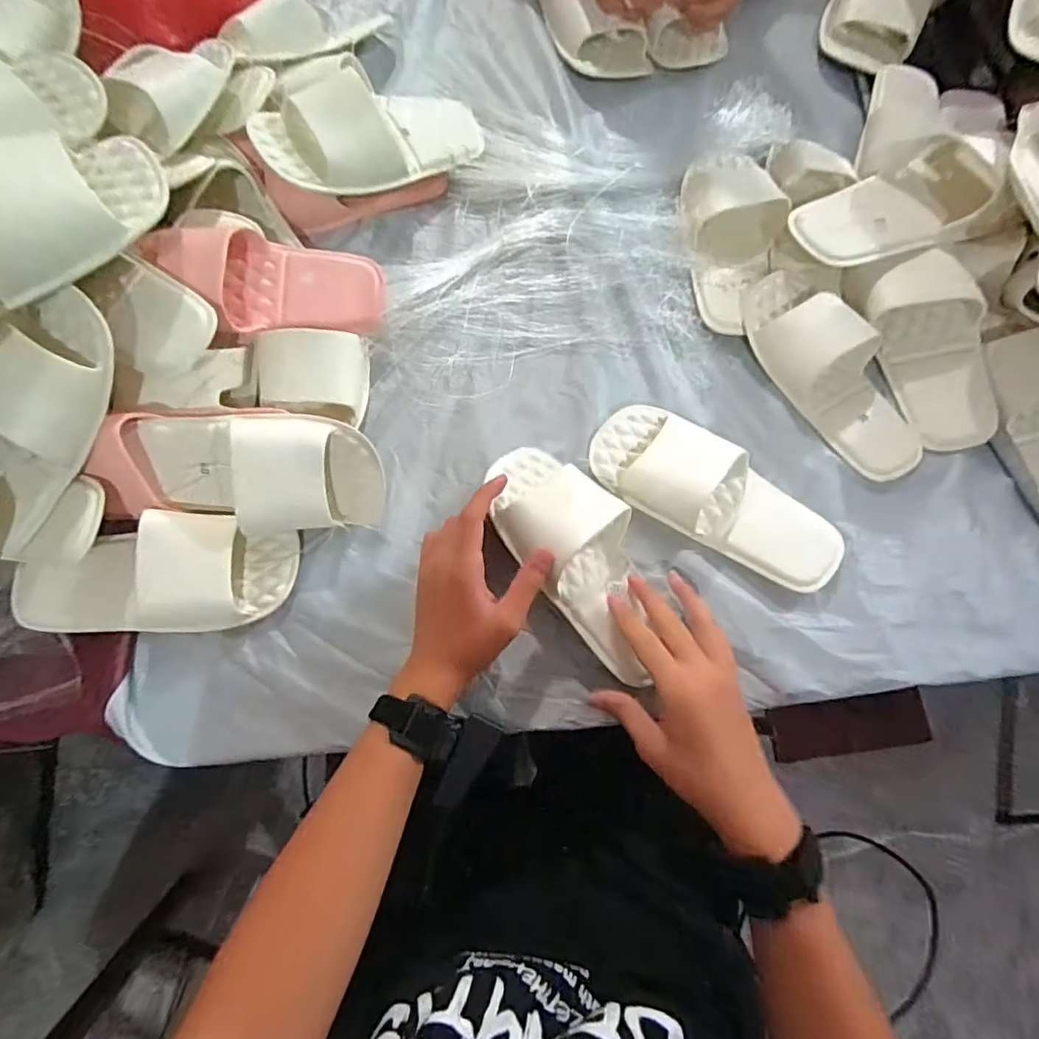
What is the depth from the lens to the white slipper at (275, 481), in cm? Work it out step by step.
Opposite edges: (154, 478), (383, 471)
True span parallel to the image plane: about 20.0 cm
Apparent span = sqrt((383 - 154)^2 + (478 - 471)^2) = 229 px
Focal length: about 550 px
Depth = focal length * true span / apparent span = 550 * 20.0 / 229 = 48.0 cm
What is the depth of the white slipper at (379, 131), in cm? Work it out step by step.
Opposite edges: (268, 168), (465, 106)
True span parallel to the image plane: about 21.5 cm
Apparent span = sqrt((465 - 268)^2 + (168 - 106)^2) = 207 px
Depth = focal length * true span / apparent span = 550 * 21.5 / 207 = 57.1 cm
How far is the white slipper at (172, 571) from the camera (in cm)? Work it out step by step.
Opposite edges: (16, 571), (298, 571)
True span parallel to the image plane: about 24.2 cm
Apparent span = 298 - 16 = 282 px
Depth = focal length * true span / apparent span = 550 * 24.2 / 282 = 47.2 cm
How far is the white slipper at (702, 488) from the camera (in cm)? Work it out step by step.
Opposite edges: (596, 430), (841, 563)
True span parallel to the image plane: about 24.7 cm
Apparent span = sqrt((841 - 596)^2 + (563 - 430)^2) = 279 px
Depth = focal length * true span / apparent span = 550 * 24.7 / 279 = 48.7 cm
